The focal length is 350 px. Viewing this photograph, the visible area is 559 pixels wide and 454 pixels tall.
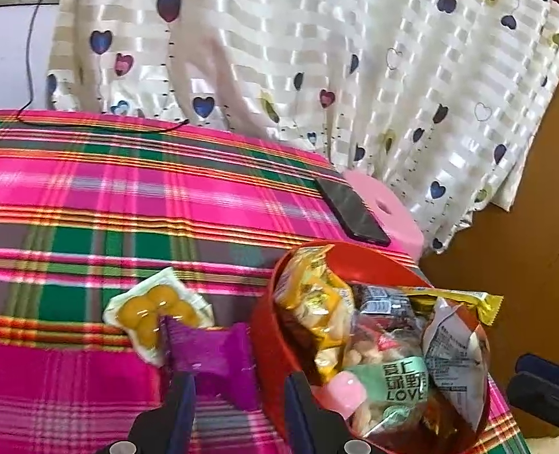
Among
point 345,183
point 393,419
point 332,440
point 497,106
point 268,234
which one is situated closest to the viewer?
point 332,440

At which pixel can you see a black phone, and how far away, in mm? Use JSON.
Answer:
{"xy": [353, 212], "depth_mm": 529}

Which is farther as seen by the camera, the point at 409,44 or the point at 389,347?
the point at 409,44

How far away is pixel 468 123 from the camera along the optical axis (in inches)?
33.15

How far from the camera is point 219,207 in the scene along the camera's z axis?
410 mm

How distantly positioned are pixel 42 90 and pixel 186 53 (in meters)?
0.30

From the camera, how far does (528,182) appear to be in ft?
2.85

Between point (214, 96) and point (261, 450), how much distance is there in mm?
640

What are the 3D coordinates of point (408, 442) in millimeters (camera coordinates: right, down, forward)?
(103, 154, 215)

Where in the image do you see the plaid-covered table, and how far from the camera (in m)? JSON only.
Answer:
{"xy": [9, 253], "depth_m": 0.232}

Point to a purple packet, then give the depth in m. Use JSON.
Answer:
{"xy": [215, 359], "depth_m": 0.197}

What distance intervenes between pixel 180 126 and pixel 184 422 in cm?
58.4

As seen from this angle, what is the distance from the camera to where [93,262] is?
0.26m

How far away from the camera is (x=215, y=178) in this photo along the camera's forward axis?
0.47 metres

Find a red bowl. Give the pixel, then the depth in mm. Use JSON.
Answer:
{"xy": [267, 344], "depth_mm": 211}

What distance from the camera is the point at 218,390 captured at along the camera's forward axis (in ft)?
0.65

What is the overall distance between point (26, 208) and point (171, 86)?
0.48m

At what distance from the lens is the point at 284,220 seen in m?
0.44

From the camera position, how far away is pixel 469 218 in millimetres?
1003

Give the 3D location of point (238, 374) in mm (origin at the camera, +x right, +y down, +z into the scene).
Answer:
(-24, 90, 202)

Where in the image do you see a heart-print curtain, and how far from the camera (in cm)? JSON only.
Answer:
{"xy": [324, 23], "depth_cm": 65.6}

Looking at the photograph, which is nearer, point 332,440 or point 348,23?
point 332,440
